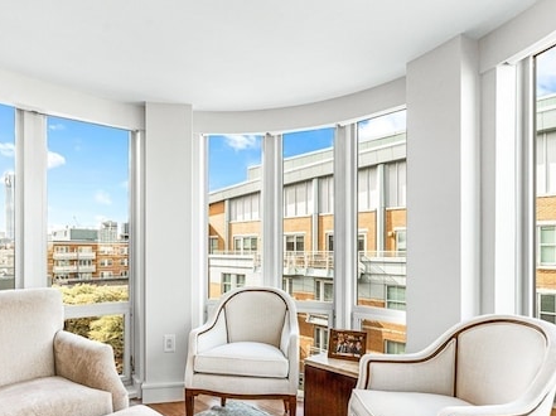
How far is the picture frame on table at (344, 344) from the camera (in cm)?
237.9
